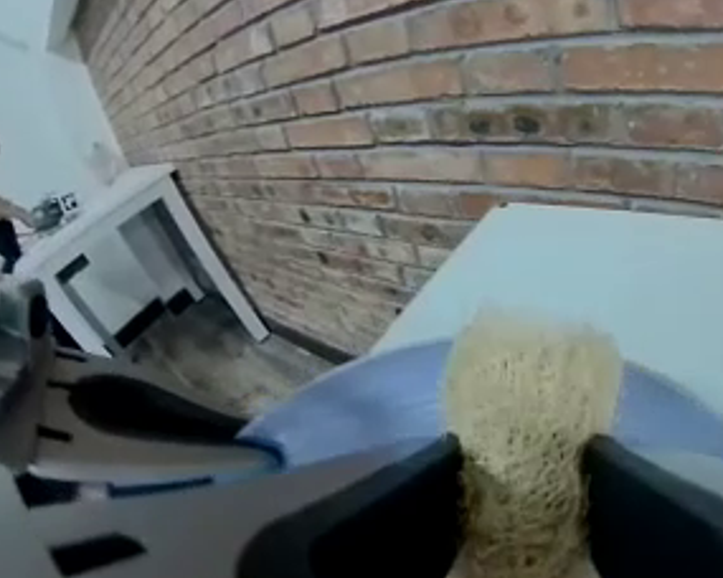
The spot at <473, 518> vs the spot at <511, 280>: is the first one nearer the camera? Yes.
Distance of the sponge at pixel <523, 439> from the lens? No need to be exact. ~0.09 metres.
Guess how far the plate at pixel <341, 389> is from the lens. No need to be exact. ~0.20 metres.
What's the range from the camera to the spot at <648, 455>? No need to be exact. ~0.07 metres.
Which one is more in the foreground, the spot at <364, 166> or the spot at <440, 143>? The spot at <440, 143>.
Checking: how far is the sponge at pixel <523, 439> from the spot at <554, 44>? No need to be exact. ~0.38 metres.
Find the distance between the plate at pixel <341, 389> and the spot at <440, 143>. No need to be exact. ~0.40 metres.
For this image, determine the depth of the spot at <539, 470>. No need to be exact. ~0.09 metres.
